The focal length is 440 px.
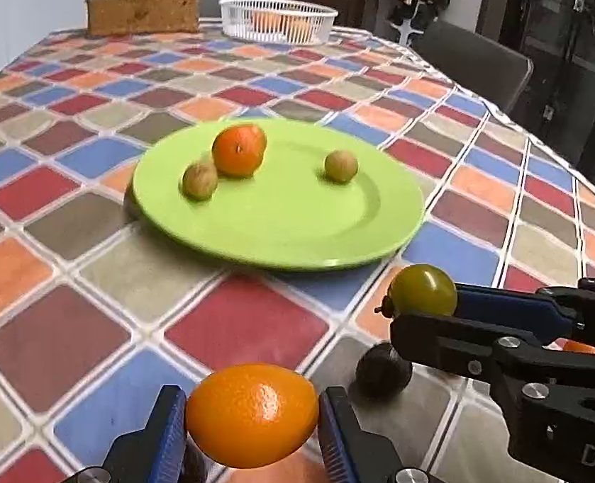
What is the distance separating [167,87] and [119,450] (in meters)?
0.546

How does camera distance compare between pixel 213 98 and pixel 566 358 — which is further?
pixel 213 98

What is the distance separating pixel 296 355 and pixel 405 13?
2231 mm

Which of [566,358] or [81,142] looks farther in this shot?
[81,142]

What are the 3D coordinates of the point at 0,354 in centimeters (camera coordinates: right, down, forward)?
(-15.7, 5.7, 18.7)

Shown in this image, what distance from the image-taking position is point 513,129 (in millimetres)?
627

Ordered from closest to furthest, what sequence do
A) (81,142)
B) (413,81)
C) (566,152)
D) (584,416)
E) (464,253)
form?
(584,416) < (464,253) < (81,142) < (413,81) < (566,152)

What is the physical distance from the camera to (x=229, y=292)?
0.820 feet

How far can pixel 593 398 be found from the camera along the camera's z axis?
0.084 meters

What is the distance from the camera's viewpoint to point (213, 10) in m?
1.172

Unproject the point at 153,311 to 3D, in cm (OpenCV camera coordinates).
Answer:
(-7.9, 3.8, 23.0)

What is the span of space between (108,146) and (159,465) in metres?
0.370

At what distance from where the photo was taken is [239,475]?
163mm

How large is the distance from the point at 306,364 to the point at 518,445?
142mm

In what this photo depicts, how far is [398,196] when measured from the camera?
1.101ft

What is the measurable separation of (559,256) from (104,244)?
0.372m

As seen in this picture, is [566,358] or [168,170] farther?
[168,170]

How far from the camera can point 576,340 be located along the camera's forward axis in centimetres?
14.8

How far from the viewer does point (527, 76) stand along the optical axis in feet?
2.191

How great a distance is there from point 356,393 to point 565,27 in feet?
6.209

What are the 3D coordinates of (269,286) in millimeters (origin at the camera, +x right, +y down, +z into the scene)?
(-17, 27, 258)

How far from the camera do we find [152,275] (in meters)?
0.252

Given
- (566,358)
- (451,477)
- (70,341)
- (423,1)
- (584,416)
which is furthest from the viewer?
(423,1)
